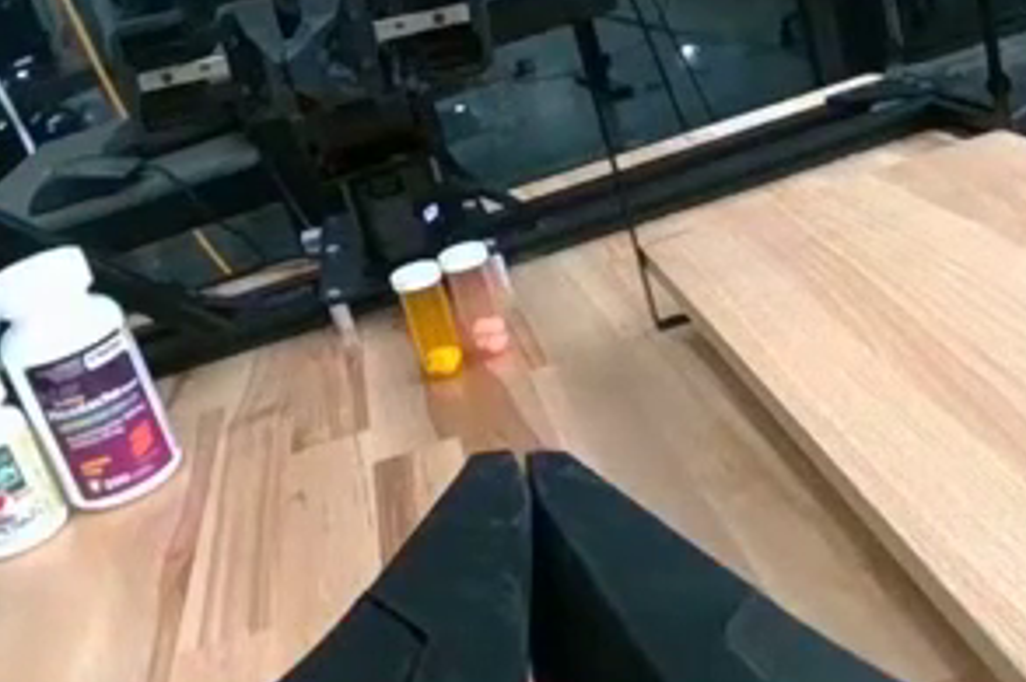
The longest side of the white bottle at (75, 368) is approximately 5 inches.
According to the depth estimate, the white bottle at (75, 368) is 22 inches from the camera.
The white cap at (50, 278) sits 22 inches from the camera.
